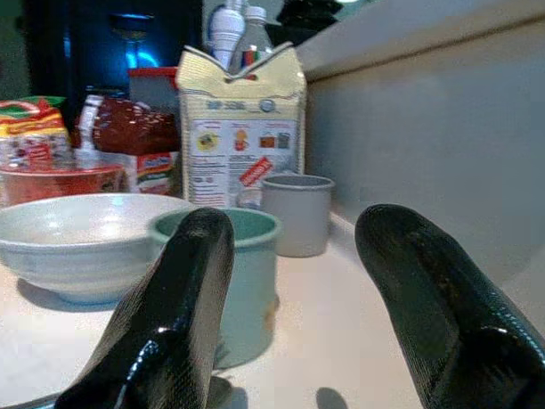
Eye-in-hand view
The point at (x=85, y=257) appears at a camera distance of two hundred thirty-five millimetres.
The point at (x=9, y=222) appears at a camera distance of three hundred two millimetres.
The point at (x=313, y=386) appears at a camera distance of two hundred nine millimetres.
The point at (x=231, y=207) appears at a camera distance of four hundred sixty-one millimetres.
